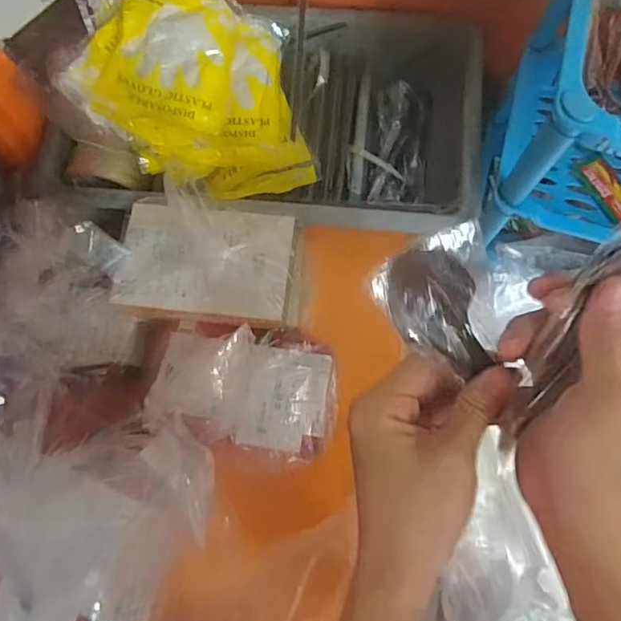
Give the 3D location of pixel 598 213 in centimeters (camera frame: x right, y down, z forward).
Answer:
(27.6, -9.6, 49.7)

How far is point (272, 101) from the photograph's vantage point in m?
0.59

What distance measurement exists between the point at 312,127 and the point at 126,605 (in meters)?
0.51

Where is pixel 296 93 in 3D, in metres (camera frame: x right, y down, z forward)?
(-0.017, -0.267, 0.611)

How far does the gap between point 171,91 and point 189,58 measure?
0.05 meters

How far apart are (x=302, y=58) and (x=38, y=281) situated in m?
0.39

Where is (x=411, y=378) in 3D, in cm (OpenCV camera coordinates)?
(5.8, 3.5, 31.1)

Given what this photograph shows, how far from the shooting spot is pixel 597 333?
0.834 ft

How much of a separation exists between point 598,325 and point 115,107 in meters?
0.50

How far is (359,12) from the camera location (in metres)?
0.62

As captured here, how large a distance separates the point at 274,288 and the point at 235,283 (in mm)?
39

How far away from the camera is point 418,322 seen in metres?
0.29

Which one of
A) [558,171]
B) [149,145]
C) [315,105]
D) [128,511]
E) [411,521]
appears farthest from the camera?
[315,105]

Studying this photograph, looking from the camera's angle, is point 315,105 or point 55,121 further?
point 315,105

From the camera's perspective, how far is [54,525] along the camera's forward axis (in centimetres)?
41.6

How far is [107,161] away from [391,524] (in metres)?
0.49

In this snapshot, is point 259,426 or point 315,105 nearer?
point 259,426

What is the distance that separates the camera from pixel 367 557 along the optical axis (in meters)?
0.29

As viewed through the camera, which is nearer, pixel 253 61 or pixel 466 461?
pixel 466 461

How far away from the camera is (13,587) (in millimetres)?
421

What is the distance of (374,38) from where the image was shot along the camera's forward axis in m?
0.63

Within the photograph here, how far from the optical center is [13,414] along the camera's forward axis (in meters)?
0.40

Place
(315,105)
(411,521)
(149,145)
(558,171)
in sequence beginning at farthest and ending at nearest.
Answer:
(315,105) → (149,145) → (558,171) → (411,521)
